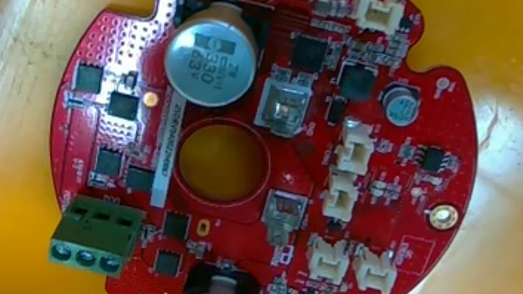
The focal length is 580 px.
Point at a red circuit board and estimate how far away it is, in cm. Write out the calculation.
Position in the image: (396, 200)
Edges: (53, 109), (473, 179)
Apparent span = √((473 - 53)² + (179 - 109)²) = 426 px
Real span ≈ 9.1 cm
Depth = focal length · real span / apparent span = 580 · 9.1 / 426 = 12.4 cm
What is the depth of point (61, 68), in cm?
12.2
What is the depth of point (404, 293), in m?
0.135
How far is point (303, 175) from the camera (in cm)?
12.5
